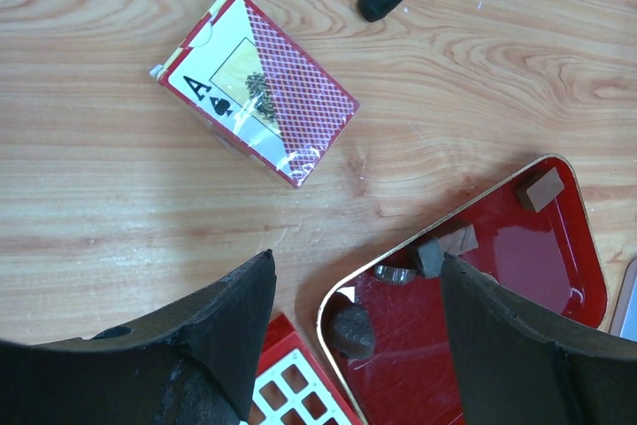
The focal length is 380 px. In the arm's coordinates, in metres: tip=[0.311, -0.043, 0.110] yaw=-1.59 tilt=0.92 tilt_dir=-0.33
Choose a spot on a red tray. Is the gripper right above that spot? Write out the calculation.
Red tray: at (537, 250)
Where the gripper would land: (298, 238)
Gap right in the picture ≈ 0.204 m
Gap up in the picture ≈ -0.015 m
Picture right, in the arm's axes = (cos(yaw), sin(yaw)) = (cos(-1.59), sin(-1.59)) = (-0.019, -1.000)
Picture up, in the arm's axes = (-sin(yaw), cos(yaw)) = (1.000, -0.019)
Move = gap right × picture right + gap up × picture up = 0.204 × (-0.019, -1.000) + (-0.015) × (1.000, -0.019) = (-0.019, -0.204) m
New position = tip + move = (0.311, -0.043) + (-0.019, -0.204) = (0.292, -0.247) m
Distance to move = √((-0.019)² + (-0.204)²) = 0.205 m
Lined up (within 0.02 m)? 0.205 ≥ 0.02, so no
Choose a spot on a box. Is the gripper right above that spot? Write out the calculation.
Box: at (269, 101)
Where the gripper would land: (298, 238)
Gap right in the picture ≈ -0.021 m
Gap up in the picture ≈ 0.078 m
Picture right, in the arm's axes = (cos(yaw), sin(yaw)) = (cos(-1.59), sin(-1.59)) = (-0.019, -1.000)
Picture up, in the arm's axes = (-sin(yaw), cos(yaw)) = (1.000, -0.019)
Move = gap right × picture right + gap up × picture up = -0.021 × (-0.019, -1.000) + 0.078 × (1.000, -0.019) = (0.078, 0.020) m
New position = tip + move = (0.311, -0.043) + (0.078, 0.020) = (0.389, -0.023) m
Distance to move = √(0.078² + 0.020²) = 0.081 m
Lined up (within 0.02 m)? 0.081 ≥ 0.02, so no
